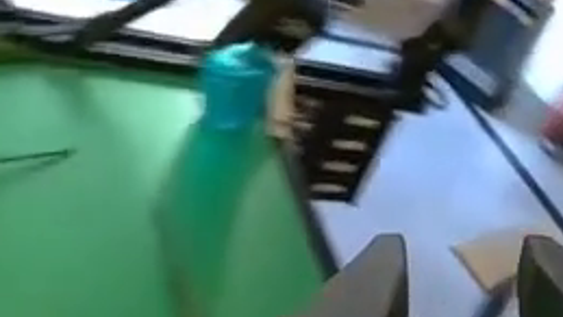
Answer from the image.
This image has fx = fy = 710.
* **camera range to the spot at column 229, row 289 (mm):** 654
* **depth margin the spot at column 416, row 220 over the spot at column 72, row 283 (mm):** 1615
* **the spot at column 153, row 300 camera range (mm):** 617
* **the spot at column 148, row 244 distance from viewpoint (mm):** 666
